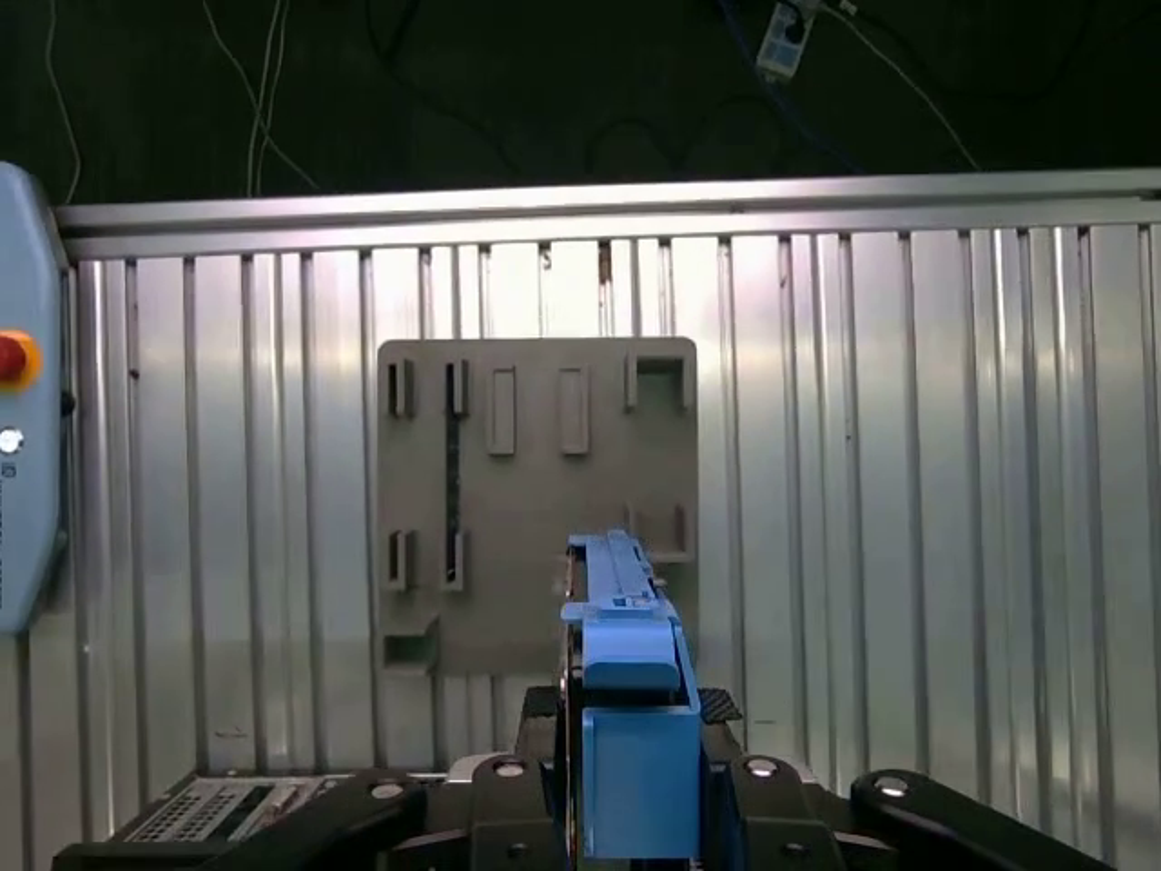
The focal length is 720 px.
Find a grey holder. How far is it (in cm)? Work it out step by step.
Pixel: (526, 443)
Endpoints: (536, 339), (538, 671)
Size in pixels = sqrt((538 - 536)^2 + (671 - 339)^2) = 332 px
Physical size: about 21.6 cm
Depth = focal length * physical size / size in pixels = 720 * 21.6 / 332 = 46.8 cm
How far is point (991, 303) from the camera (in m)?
0.475
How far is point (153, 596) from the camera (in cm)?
47.9
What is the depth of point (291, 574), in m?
0.478
